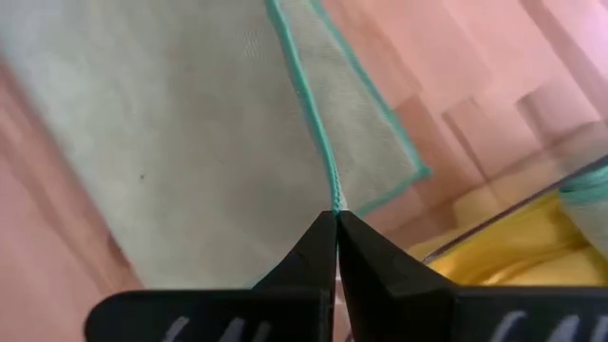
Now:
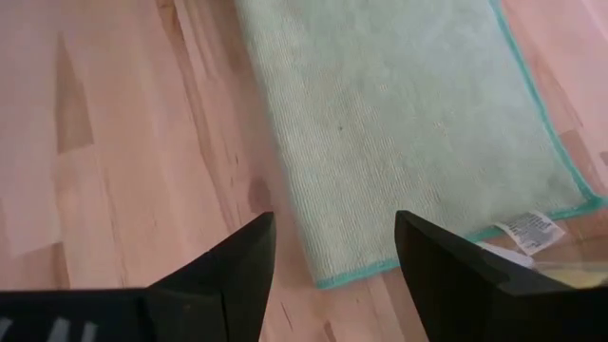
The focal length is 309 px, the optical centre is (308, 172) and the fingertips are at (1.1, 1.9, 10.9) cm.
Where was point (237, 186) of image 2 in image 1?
[94, 245]
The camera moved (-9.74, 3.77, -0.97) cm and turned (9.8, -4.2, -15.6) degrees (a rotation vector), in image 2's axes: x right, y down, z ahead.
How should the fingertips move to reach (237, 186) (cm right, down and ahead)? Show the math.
Same point in image 1: (94, 245)
Lens distortion: small
Corrected for the turn = (94, 245) rotated by (-9.8, 4.2, 15.6) degrees = (100, 240)
Parallax in x = 100 - 237 = -137 px
Pixels from centre = 100 - 308 = -208 px
Depth = (focal length * move right - pixels from centre * move ahead) / parallax = (309 * (-9.74) - (-208) * (-0.97)) / (-137) = (-3009.66 - 201.76) / (-137) = -3211.42 / (-137) = 23.4 cm
Right of the camera = (x - centre x) * depth / focal length = (237 - 308) * 23.4 / 309 = -5.4 cm
Down from the camera = (y - centre y) * depth / focal length = (186 - 172) * 23.4 / 309 = 1.1 cm
From the fingertips = (right, down, depth) - fingertips = (-5.4, 1.1, 23.4) - (1.1, 1.9, 10.9) = (-6.5, -0.8, 12.5) cm
If I closed now, would that point be between the fingertips? no
